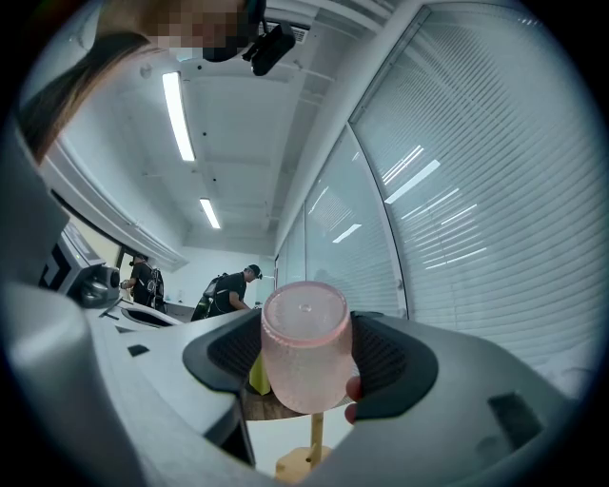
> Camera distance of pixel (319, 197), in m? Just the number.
1.331
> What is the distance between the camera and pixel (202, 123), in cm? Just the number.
144.6
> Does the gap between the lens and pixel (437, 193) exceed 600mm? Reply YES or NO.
NO.
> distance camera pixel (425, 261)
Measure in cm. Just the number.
38.7
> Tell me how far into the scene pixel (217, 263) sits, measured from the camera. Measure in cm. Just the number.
347.5
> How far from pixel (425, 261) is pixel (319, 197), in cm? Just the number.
109.2
